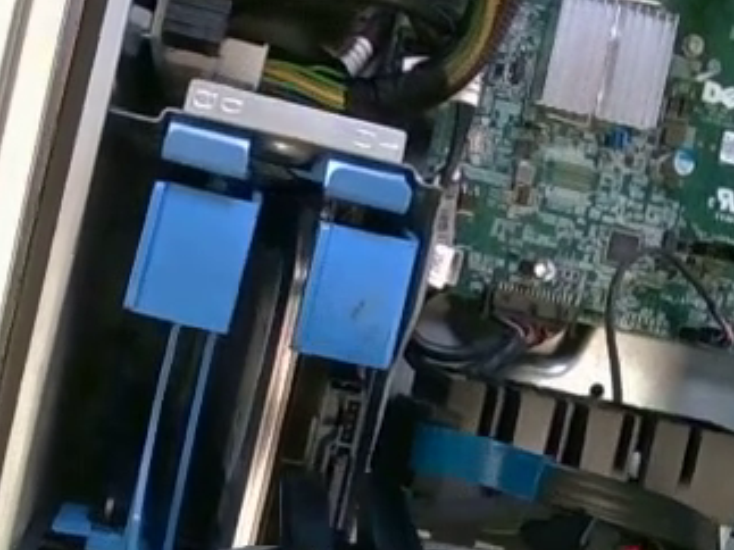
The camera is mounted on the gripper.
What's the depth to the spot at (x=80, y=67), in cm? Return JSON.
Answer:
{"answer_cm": 15}
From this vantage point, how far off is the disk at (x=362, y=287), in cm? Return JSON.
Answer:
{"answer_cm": 18}
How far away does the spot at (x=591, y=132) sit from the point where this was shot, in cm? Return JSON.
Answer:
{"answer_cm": 33}
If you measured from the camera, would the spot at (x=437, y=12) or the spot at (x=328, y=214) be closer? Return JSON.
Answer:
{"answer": "spot at (x=328, y=214)"}
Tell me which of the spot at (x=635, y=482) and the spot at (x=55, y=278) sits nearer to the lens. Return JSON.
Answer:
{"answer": "spot at (x=55, y=278)"}
